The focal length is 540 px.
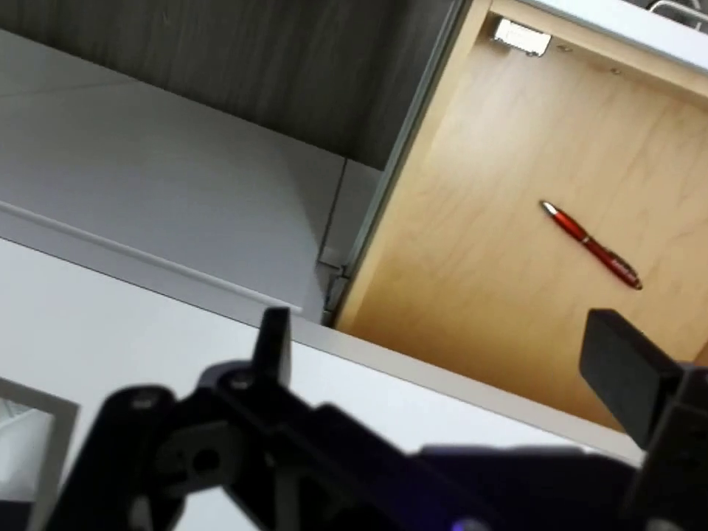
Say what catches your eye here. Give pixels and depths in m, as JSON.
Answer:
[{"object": "pen", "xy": [588, 241], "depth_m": 0.525}, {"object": "drawer", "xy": [462, 295], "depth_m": 0.551}]

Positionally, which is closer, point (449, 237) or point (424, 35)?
point (449, 237)

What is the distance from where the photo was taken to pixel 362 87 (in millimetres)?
1082

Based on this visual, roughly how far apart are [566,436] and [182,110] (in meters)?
0.777

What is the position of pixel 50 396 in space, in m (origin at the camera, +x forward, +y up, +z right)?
(0.428, -0.106, -0.246)

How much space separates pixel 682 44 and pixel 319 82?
0.795 meters

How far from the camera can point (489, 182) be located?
51.0cm

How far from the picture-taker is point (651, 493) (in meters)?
0.077

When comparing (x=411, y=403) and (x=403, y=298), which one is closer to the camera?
(x=411, y=403)

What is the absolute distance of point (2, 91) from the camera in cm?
65.0

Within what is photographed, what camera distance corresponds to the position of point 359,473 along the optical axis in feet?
0.269

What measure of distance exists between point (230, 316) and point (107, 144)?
34.5 cm

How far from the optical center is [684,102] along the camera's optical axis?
483 mm

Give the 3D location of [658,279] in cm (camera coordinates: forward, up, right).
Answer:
(54.0, -1.3, 29.7)

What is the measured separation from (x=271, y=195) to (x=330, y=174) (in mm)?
227

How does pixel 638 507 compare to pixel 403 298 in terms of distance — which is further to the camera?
pixel 403 298

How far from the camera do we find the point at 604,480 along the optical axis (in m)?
0.090

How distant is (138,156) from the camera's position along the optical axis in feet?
2.036
